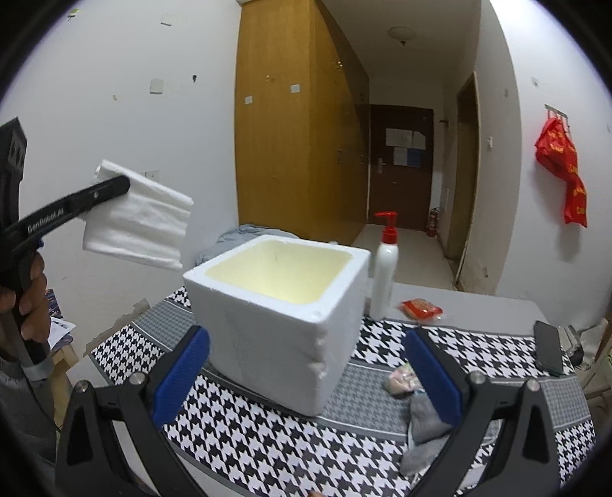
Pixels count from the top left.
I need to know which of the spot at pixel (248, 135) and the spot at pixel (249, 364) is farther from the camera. spot at pixel (248, 135)
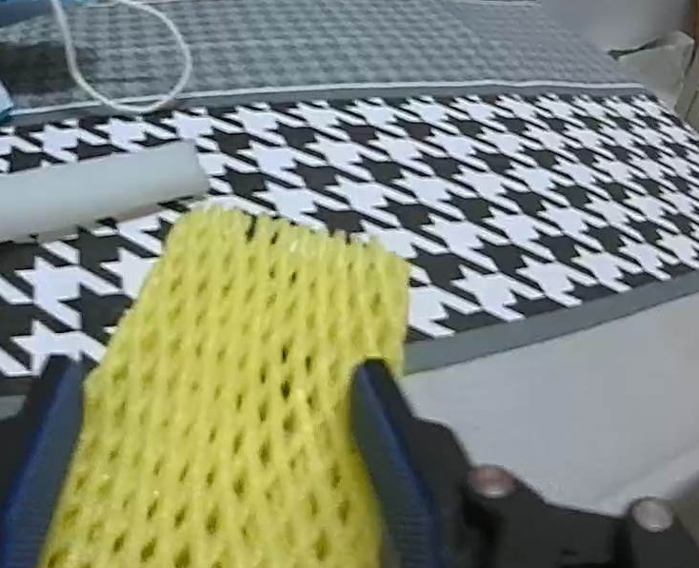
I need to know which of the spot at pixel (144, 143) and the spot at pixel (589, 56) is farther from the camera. spot at pixel (589, 56)
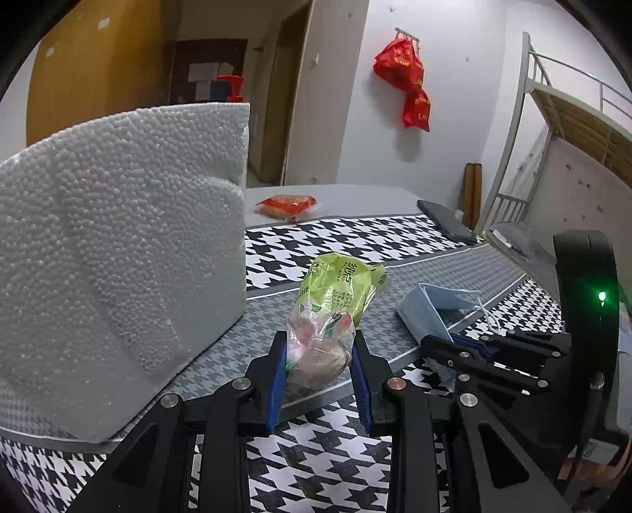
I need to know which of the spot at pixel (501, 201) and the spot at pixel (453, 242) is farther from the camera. spot at pixel (501, 201)
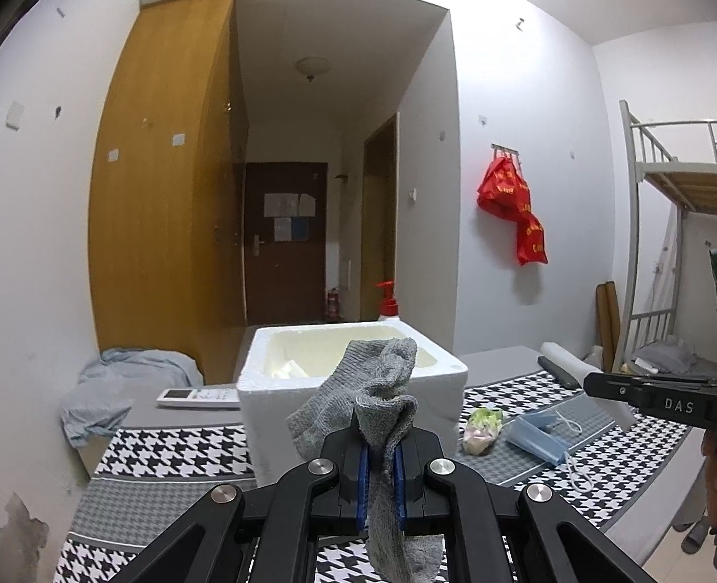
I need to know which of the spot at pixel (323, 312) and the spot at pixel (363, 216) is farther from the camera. spot at pixel (323, 312)
